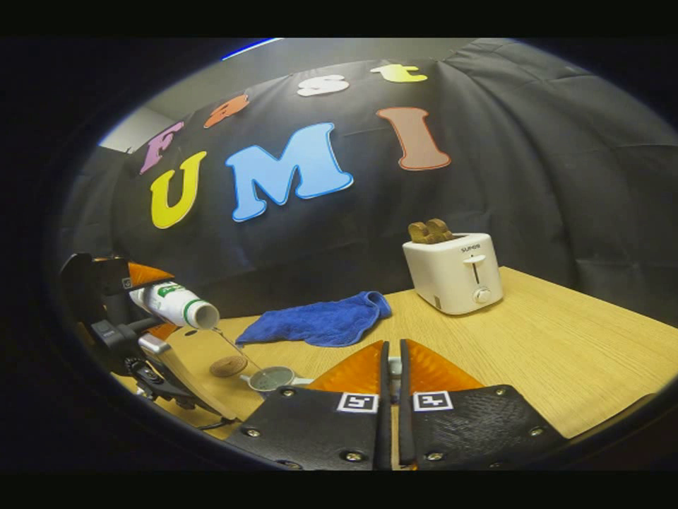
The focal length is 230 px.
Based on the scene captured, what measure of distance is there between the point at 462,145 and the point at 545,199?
274mm

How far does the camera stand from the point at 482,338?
25.0 cm

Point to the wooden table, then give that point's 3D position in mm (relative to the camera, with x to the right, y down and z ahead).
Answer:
(562, 353), at (237, 116, 138)

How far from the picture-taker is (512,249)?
0.489 m

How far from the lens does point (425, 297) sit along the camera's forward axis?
0.473 m

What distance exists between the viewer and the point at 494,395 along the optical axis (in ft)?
0.182

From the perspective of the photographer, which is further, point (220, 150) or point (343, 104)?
point (220, 150)

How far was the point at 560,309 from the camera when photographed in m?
0.217

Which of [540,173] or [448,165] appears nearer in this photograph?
[540,173]

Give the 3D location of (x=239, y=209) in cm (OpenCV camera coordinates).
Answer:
(-30.9, -16.1, 65.9)

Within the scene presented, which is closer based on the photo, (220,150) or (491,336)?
(491,336)

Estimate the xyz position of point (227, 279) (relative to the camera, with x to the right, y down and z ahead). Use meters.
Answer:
(-0.382, 0.085, 0.725)

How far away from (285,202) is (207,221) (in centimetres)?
30.8

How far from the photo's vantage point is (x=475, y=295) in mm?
316

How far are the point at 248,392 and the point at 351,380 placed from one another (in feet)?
0.974

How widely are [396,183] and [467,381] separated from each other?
564 mm

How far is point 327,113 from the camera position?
562mm

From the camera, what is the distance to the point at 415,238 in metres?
0.462
